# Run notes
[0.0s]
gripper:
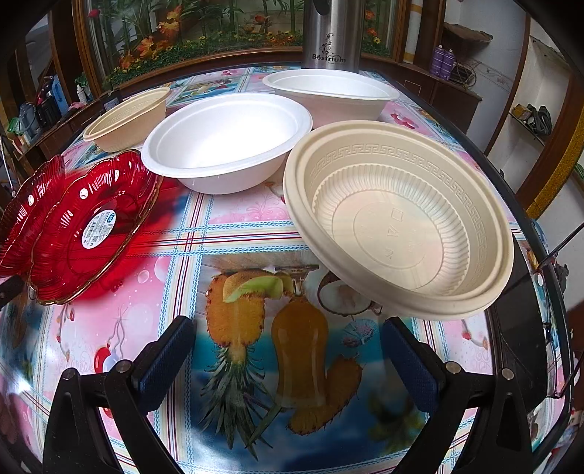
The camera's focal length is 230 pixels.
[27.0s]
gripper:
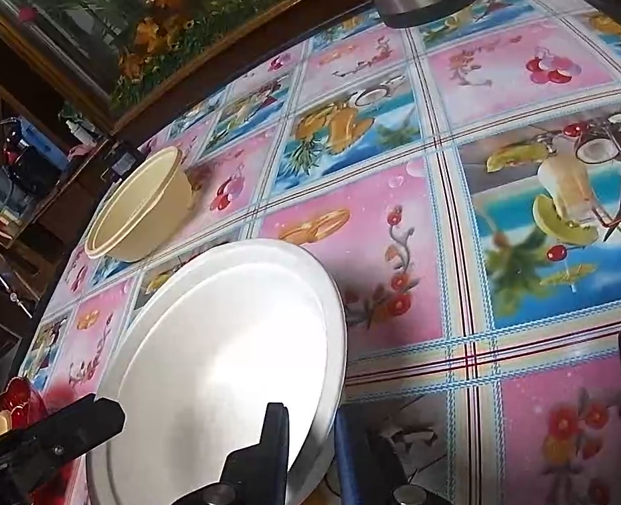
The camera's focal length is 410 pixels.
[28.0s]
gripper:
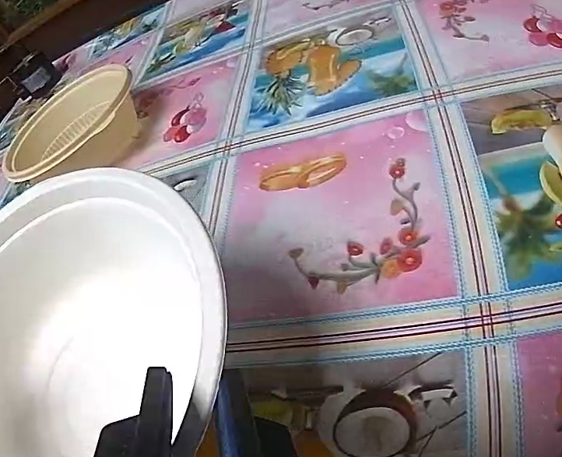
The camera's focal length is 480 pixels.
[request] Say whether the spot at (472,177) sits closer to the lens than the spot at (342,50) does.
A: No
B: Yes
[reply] B
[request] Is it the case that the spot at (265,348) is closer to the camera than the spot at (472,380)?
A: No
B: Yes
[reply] A
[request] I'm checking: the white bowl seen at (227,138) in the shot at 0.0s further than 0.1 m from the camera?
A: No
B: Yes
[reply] B
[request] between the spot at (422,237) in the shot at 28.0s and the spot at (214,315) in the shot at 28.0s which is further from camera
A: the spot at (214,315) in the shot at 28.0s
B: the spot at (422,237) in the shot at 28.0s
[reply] B
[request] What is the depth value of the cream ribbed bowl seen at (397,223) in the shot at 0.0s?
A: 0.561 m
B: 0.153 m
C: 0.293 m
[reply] B
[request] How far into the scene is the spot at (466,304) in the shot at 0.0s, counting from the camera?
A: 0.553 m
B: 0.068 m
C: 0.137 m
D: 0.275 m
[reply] B
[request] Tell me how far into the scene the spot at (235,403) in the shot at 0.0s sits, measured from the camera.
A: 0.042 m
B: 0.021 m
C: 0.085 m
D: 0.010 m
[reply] C
